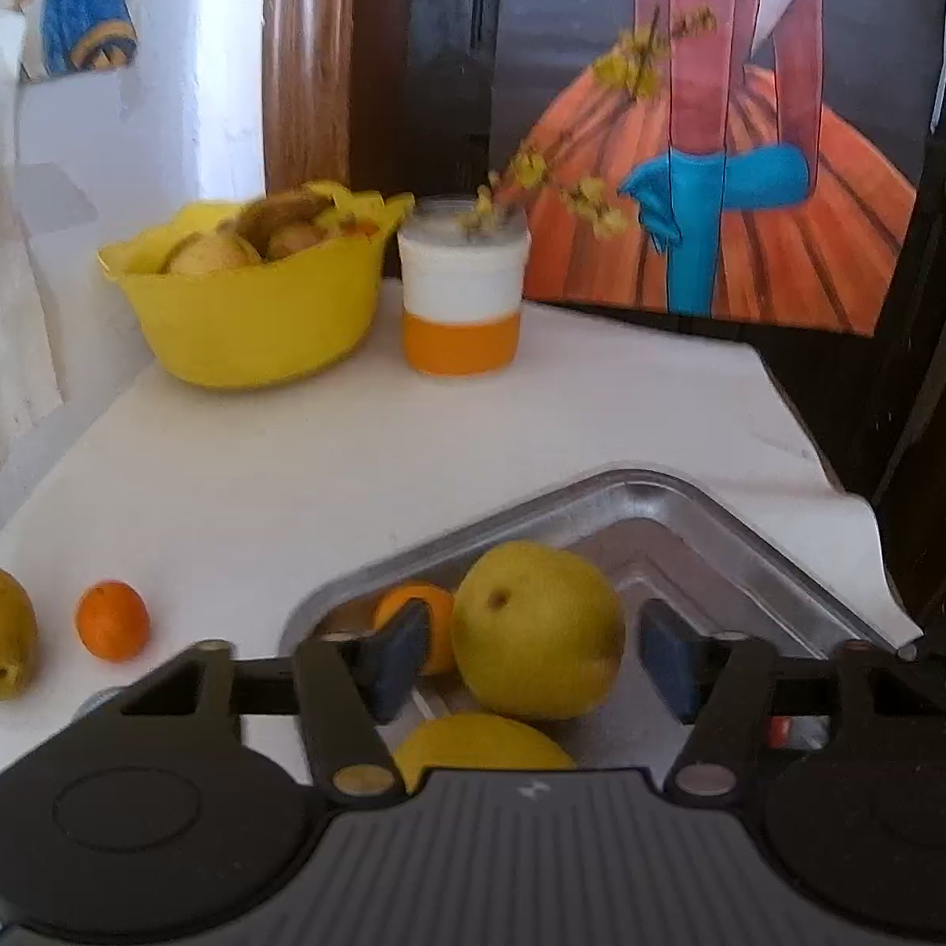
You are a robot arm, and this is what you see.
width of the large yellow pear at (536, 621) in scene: 44 mm
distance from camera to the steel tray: 269 mm
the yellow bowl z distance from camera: 304 mm
